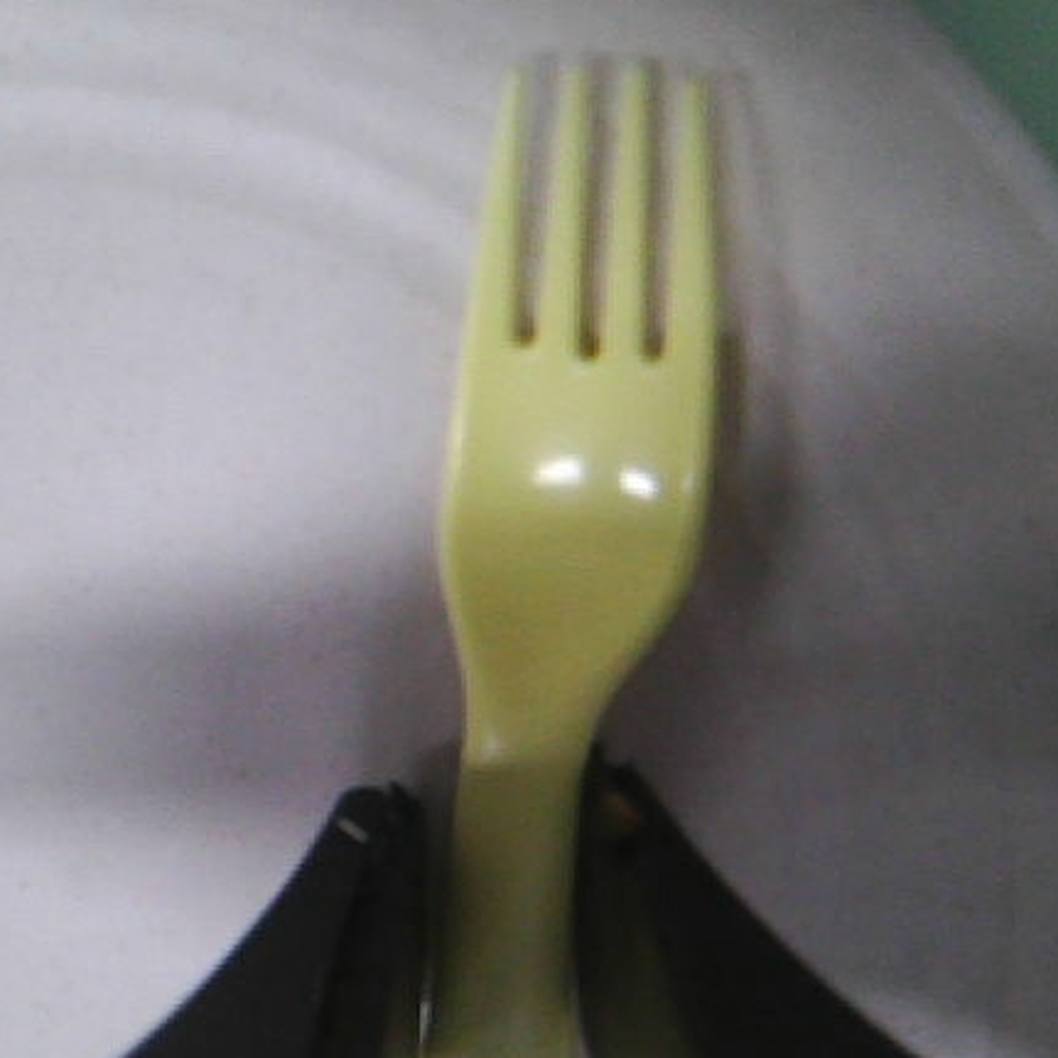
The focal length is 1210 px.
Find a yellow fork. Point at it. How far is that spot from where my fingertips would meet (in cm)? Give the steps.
Where the fingertips would meet: pixel (504, 875), depth ≈ 11.7 cm
Yellow fork: pixel (583, 423), depth ≈ 10.6 cm
Forward = object depth - fingertip depth = 10.6 - 11.7 = -1.1 cm
Right of the fingertips ≈ 0.7 cm
Down from the fingertips ≈ -4.3 cm
Total distance = √(forward² + right² + down²) = √((-1.1)² + 0.7² + (-4.3)²) = 4.5 cm
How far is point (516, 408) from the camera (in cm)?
10.7
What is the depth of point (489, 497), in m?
0.108
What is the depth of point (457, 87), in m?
0.107
